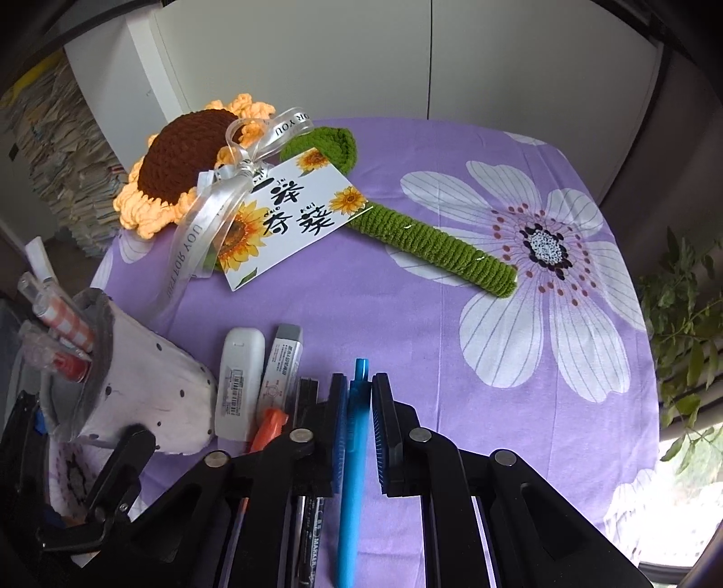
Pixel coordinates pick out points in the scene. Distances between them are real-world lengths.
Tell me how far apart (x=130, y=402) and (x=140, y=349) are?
0.024 m

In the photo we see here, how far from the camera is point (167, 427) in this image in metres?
0.102

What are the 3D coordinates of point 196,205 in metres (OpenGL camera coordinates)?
(-0.109, 0.070, -0.155)

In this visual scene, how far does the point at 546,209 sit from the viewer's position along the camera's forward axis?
0.208m

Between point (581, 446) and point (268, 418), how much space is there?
7.56 inches

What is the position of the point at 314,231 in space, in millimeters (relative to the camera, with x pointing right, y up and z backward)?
(-29, 51, -176)

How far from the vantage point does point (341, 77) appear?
0.387 m

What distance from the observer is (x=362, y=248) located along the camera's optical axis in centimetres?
19.8

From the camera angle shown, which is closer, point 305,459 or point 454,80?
point 305,459

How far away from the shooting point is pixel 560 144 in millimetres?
425

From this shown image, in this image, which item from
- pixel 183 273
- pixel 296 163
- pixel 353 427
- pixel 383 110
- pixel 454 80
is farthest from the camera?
pixel 383 110

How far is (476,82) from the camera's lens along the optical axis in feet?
1.184

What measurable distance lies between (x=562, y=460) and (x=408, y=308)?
14.4cm

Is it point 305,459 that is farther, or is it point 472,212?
point 472,212

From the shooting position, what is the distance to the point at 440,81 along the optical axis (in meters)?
0.374

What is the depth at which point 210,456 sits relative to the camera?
64mm

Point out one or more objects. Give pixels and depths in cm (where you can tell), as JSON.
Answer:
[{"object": "blue pen", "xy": [355, 452], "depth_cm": 11.5}, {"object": "black marker", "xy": [312, 519]}, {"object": "purple flowered tablecloth", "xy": [452, 339], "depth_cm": 16.3}, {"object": "white eraser", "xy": [239, 380], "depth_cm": 14.2}]

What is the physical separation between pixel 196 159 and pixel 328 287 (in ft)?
0.581
